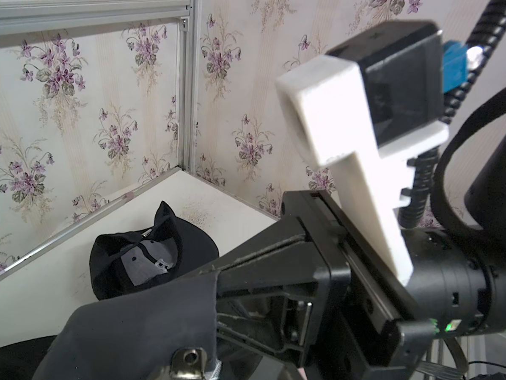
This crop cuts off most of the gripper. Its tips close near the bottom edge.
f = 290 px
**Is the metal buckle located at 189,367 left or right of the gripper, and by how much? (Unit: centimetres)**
For the metal buckle located at 189,367: 1.5 cm left.

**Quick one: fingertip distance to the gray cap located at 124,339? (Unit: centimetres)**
5.4 cm, roughly.

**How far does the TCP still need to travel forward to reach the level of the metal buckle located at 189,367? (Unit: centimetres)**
Approximately 1.8 cm.

